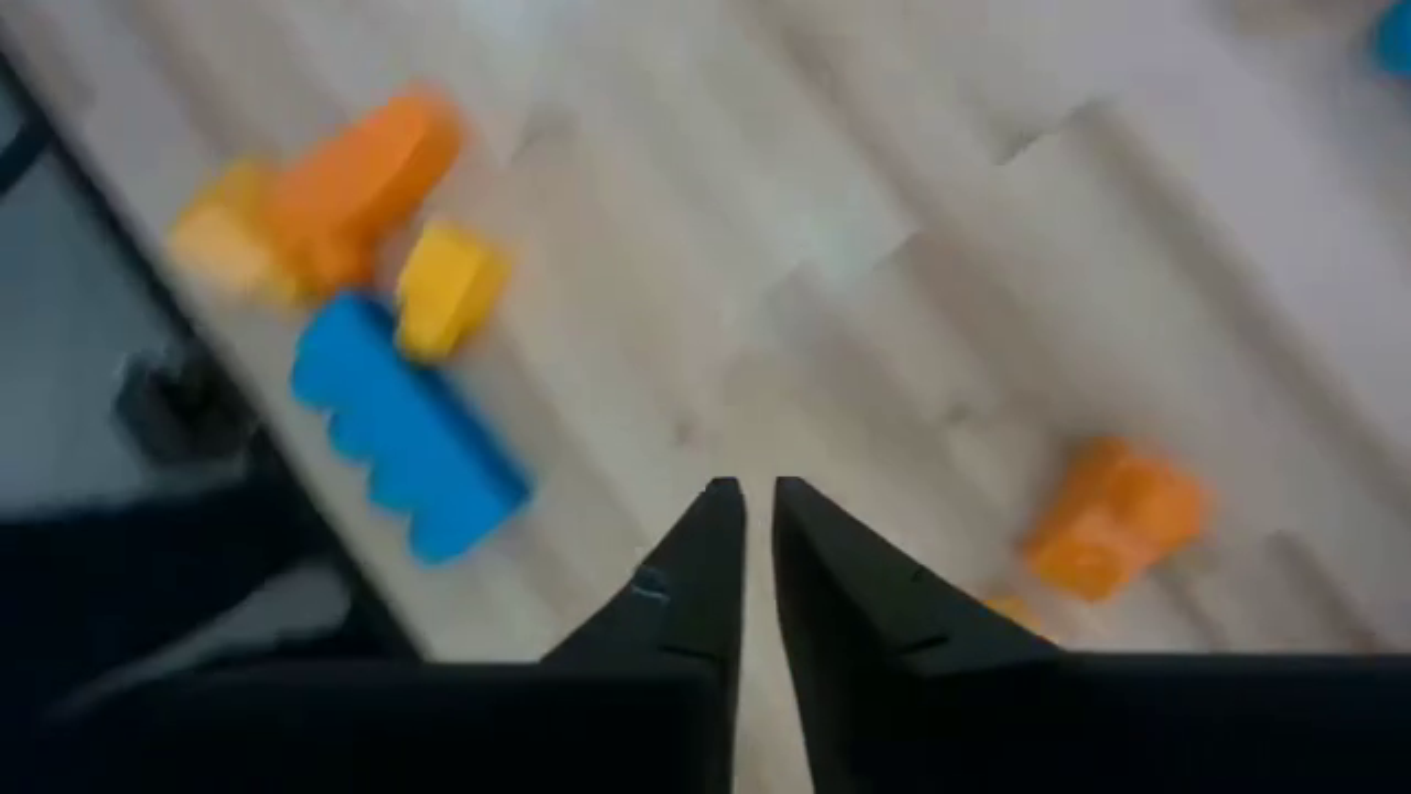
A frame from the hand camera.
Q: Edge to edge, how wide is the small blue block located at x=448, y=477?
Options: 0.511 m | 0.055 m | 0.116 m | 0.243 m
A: 0.055 m
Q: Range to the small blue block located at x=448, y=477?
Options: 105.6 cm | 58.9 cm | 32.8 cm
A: 32.8 cm
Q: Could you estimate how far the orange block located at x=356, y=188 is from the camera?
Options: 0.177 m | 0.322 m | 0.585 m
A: 0.322 m
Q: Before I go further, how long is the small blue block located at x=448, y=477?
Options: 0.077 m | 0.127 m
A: 0.127 m
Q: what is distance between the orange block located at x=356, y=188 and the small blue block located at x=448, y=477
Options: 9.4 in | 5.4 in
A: 5.4 in
